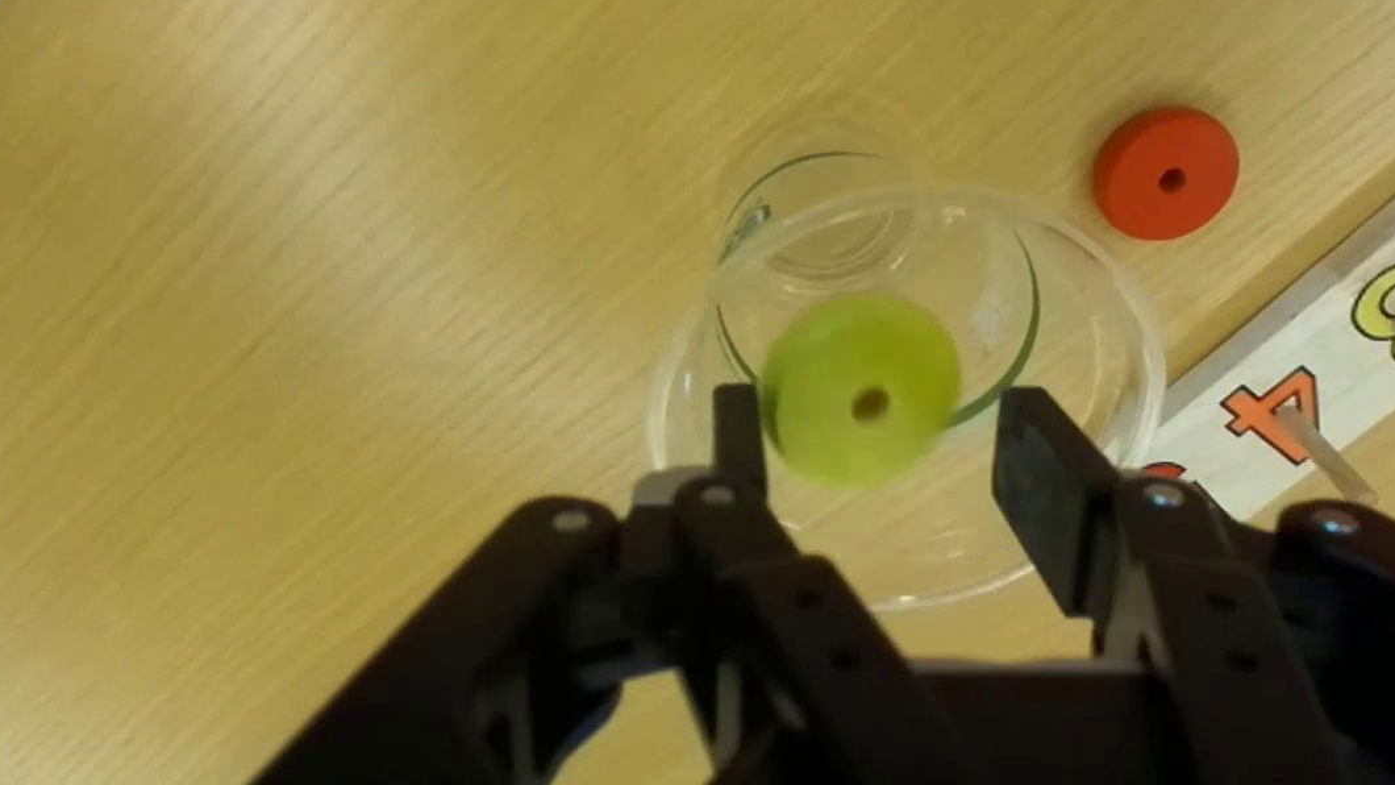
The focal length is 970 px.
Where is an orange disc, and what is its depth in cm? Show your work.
Position in the image: (1169, 163)
Edges: (1094, 174), (1237, 174)
Span in pixels = 1237 - 1094 = 143 px
True span ≈ 3.8 cm
Depth = focal length · true span / span in pixels = 970 · 3.8 / 143 = 25.8 cm
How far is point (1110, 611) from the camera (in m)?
0.131
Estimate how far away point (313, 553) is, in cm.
33.6
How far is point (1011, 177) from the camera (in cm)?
27.1
